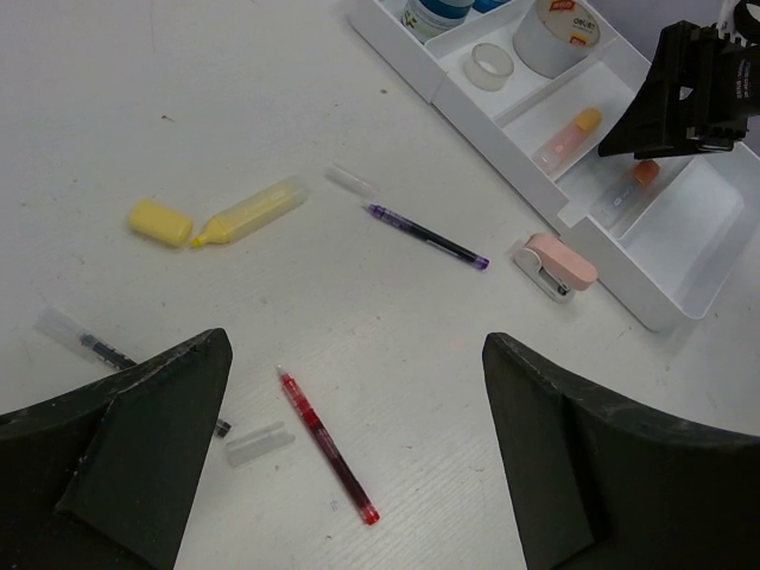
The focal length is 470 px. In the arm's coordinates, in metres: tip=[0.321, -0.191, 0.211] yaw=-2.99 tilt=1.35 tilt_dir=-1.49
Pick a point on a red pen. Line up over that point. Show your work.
Red pen: at (371, 515)
Spot straight below the gripper: (285, 433)
Gap right in the picture ≈ 0.059 m
Gap up in the picture ≈ -0.050 m
Picture right, in the arm's axes = (cos(yaw), sin(yaw)) = (cos(-2.99), sin(-2.99)) = (-0.989, -0.151)
Picture up, in the arm's axes = (-sin(yaw), cos(yaw)) = (0.151, -0.989)
Move = gap right × picture right + gap up × picture up = 0.059 × (-0.989, -0.151) + (-0.050) × (0.151, -0.989) = (-0.066, 0.041) m
New position = tip + move = (0.321, -0.191) + (-0.066, 0.041) = (0.255, -0.150) m
Length of the move = √((-0.066)² + 0.041²) = 0.078 m
Already lined up (within 0.02 m)? 0.078 ≥ 0.02, so no
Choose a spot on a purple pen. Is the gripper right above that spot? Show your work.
Purple pen: at (388, 216)
Spot straight below the gripper: (285, 433)
Gap right in the picture ≈ 0.071 m
Gap up in the picture ≈ 0.180 m
Picture right, in the arm's axes = (cos(yaw), sin(yaw)) = (cos(-2.99), sin(-2.99)) = (-0.989, -0.151)
Picture up, in the arm's axes = (-sin(yaw), cos(yaw)) = (0.151, -0.989)
Move = gap right × picture right + gap up × picture up = 0.071 × (-0.989, -0.151) + 0.180 × (0.151, -0.989) = (-0.043, -0.189) m
New position = tip + move = (0.321, -0.191) + (-0.043, -0.189) = (0.278, -0.380) m
Length of the move = √((-0.043)² + (-0.189)²) = 0.194 m
Lined up (within 0.02 m)? 0.194 ≥ 0.02, so no
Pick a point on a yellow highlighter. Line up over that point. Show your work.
Yellow highlighter: at (265, 207)
Spot straight below the gripper: (285, 433)
Gap right in the picture ≈ -0.032 m
Gap up in the picture ≈ 0.169 m
Picture right, in the arm's axes = (cos(yaw), sin(yaw)) = (cos(-2.99), sin(-2.99)) = (-0.989, -0.151)
Picture up, in the arm's axes = (-sin(yaw), cos(yaw)) = (0.151, -0.989)
Move = gap right × picture right + gap up × picture up = -0.032 × (-0.989, -0.151) + 0.169 × (0.151, -0.989) = (0.057, -0.162) m
New position = tip + move = (0.321, -0.191) + (0.057, -0.162) = (0.378, -0.353) m
Length of the move = √(0.057² + (-0.162)²) = 0.172 m
Already lined up (within 0.02 m)? 0.172 ≥ 0.02, so no
